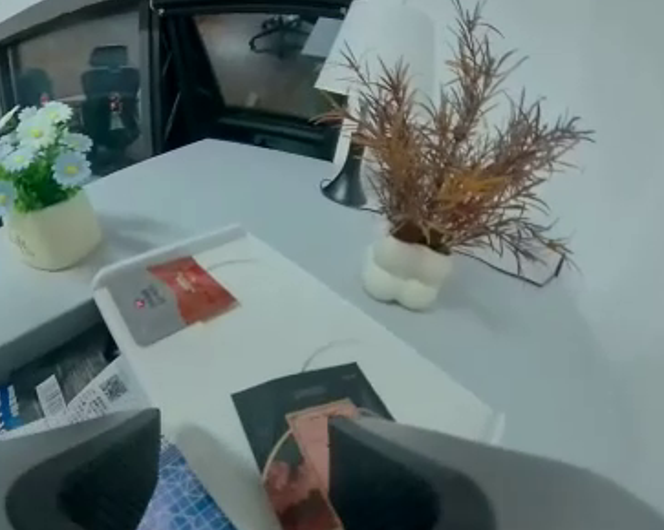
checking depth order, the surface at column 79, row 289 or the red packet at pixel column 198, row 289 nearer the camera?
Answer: The red packet at pixel column 198, row 289 is nearer the lens.
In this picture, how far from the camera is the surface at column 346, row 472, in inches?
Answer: Approximately 3.0 in.
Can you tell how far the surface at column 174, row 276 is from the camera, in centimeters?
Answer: Depth: 16.5 cm.
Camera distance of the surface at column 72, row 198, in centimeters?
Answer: I'd estimate 20.5 cm.
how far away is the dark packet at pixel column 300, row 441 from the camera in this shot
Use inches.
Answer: Around 4.5 in.
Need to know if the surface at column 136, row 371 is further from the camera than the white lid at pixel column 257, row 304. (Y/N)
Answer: N.
